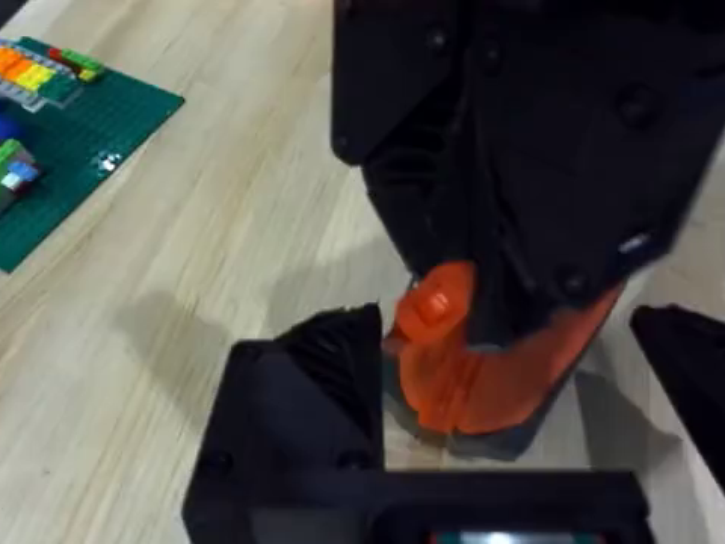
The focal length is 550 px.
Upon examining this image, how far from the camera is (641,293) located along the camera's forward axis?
0.943 ft

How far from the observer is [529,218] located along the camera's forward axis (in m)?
0.138

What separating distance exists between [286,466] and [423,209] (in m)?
0.102

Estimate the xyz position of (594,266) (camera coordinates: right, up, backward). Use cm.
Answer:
(5.5, 0.1, -12.8)

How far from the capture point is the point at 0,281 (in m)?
0.322

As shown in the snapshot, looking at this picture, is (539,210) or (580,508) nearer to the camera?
(580,508)

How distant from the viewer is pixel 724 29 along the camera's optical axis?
0.100 m

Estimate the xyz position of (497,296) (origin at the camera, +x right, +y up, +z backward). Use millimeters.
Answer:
(42, -8, -167)

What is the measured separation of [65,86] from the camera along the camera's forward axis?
0.306 m

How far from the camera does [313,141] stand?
364 mm

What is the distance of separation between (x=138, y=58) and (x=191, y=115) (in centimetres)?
8.2

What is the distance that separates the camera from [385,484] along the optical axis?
84 mm

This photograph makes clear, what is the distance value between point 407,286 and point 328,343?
16.0 centimetres

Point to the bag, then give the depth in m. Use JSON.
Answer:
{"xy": [487, 384], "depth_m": 0.195}

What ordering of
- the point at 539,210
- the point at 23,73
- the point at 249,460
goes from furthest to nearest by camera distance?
the point at 23,73 → the point at 539,210 → the point at 249,460

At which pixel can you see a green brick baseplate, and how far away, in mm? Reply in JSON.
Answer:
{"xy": [83, 142], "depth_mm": 372}

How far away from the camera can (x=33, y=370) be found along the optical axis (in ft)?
0.955

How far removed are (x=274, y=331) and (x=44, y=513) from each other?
130 mm

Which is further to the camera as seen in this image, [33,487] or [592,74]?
[33,487]
